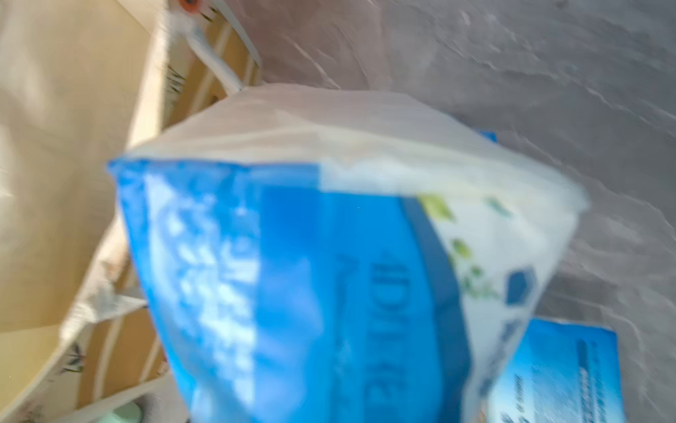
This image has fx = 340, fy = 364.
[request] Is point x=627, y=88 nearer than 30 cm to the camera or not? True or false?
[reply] false
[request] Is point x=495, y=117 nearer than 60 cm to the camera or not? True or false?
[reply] true
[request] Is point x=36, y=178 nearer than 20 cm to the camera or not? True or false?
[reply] false
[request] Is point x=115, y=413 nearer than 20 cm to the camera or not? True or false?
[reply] false
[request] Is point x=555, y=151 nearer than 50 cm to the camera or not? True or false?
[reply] true
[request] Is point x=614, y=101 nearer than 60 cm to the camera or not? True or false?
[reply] true
